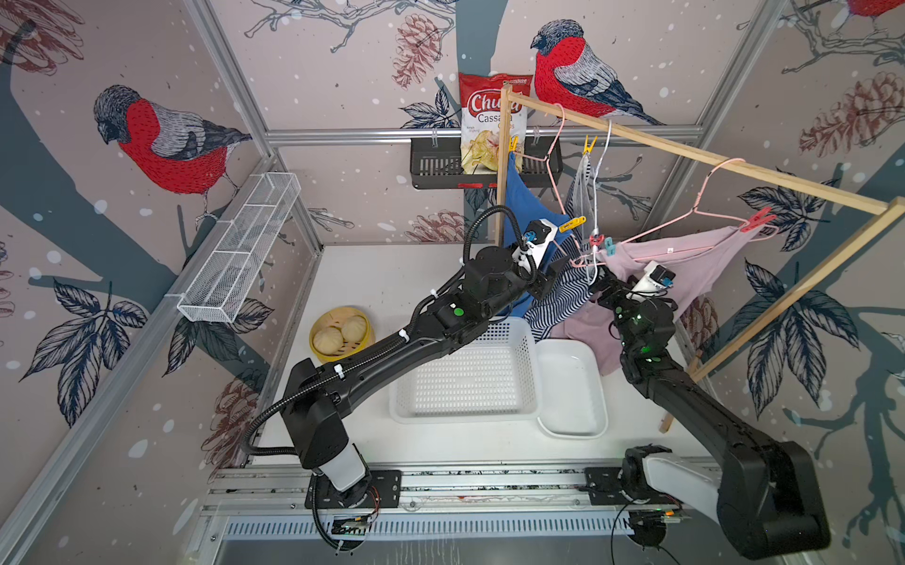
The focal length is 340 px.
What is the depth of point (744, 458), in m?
0.415
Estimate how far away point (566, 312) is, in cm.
85.9
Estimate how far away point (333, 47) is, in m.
0.812
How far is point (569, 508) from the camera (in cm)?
73.0
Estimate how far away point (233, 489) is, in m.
0.765
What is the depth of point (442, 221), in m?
1.232
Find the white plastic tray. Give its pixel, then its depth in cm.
(568, 399), 87.9 cm
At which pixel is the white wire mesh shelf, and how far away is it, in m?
(215, 294), 0.708 m
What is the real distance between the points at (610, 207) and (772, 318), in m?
0.675
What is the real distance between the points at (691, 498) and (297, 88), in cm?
116.8
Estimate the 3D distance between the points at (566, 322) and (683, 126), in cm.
62.9
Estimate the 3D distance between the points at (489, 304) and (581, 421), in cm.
49.6
